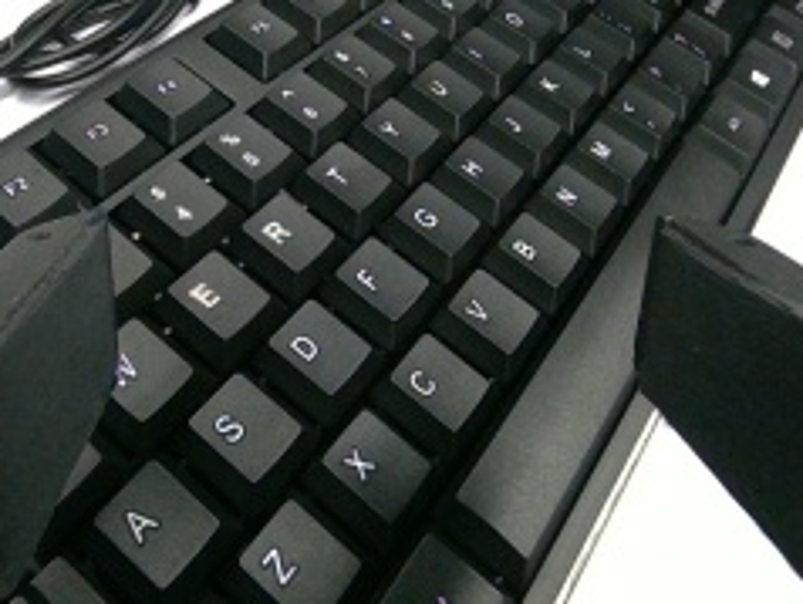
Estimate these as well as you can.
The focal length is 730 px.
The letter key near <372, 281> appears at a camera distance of 13.3 cm.
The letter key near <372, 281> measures 1.7 cm across.
